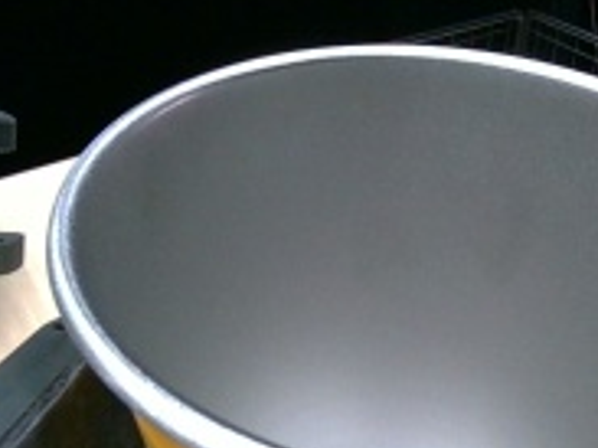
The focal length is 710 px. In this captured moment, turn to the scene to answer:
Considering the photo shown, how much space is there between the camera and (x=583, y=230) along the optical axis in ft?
0.332

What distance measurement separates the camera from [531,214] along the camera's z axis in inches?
4.28

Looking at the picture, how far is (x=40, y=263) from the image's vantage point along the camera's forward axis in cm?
47.2

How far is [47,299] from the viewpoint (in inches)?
17.40
